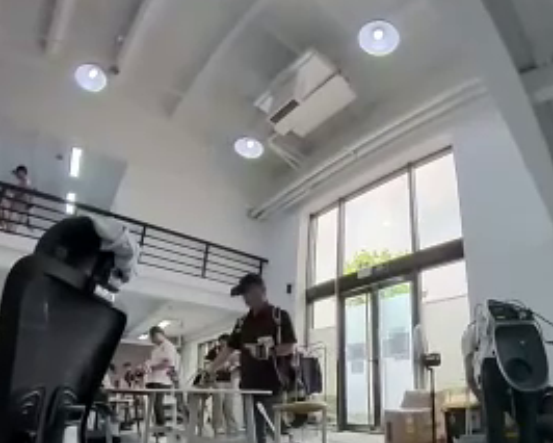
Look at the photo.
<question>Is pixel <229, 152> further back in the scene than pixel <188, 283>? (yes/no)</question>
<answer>Yes.</answer>
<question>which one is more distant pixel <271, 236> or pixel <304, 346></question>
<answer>pixel <271, 236></answer>
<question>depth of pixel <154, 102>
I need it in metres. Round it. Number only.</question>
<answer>6.9</answer>
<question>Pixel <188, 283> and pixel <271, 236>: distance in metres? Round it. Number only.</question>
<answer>2.3</answer>
